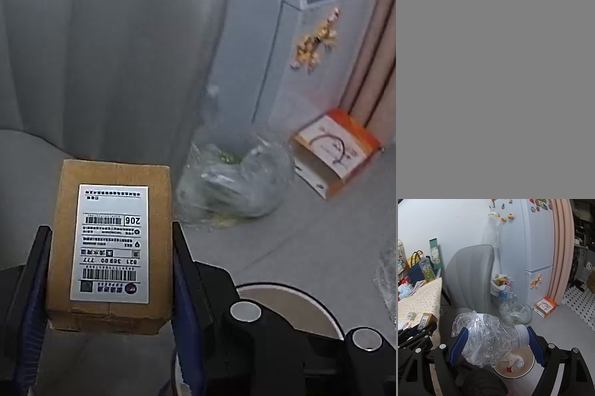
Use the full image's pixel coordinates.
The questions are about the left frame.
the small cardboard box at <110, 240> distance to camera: 10.5 centimetres
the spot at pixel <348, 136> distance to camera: 127.9 centimetres
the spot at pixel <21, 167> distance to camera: 59.1 centimetres
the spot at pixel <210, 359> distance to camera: 7.7 centimetres
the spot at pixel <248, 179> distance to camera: 97.7 centimetres
